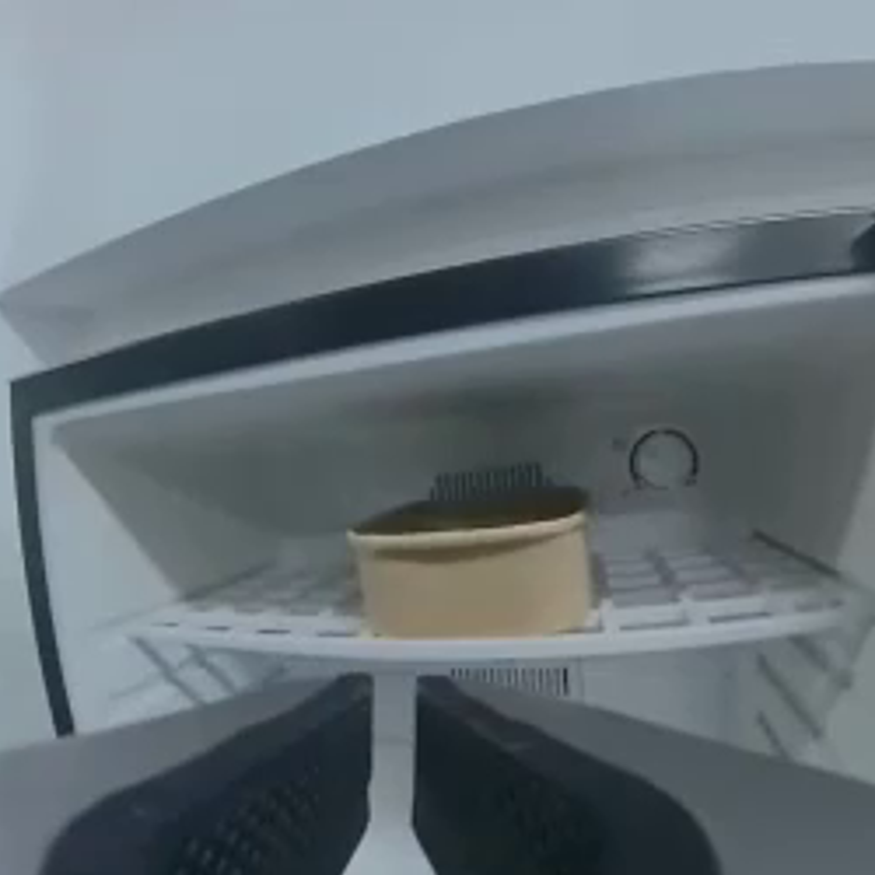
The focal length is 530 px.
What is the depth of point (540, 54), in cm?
42.6
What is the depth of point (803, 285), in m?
0.138
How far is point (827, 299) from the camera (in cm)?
13.8
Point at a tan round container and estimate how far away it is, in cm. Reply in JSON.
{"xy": [477, 565], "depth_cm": 19.4}
